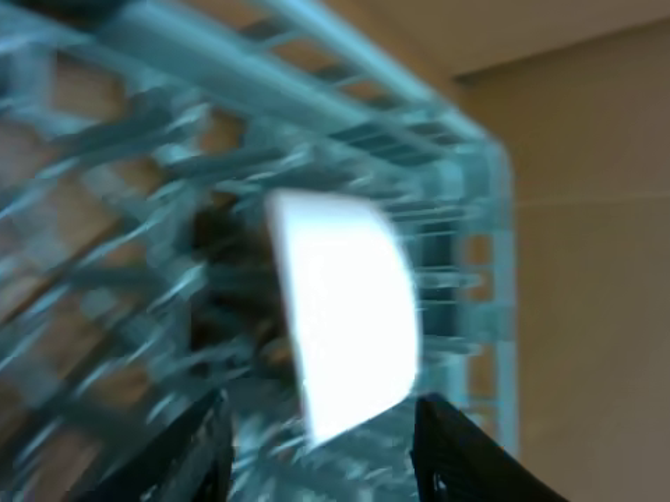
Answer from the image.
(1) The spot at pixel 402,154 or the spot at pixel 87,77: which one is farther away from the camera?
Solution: spot at pixel 402,154
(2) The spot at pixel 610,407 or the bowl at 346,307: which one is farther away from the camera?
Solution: spot at pixel 610,407
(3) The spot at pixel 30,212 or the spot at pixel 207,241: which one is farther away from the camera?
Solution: spot at pixel 207,241
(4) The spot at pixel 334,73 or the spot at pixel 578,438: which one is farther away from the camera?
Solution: spot at pixel 578,438
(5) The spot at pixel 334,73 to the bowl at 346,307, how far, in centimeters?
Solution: 11.8
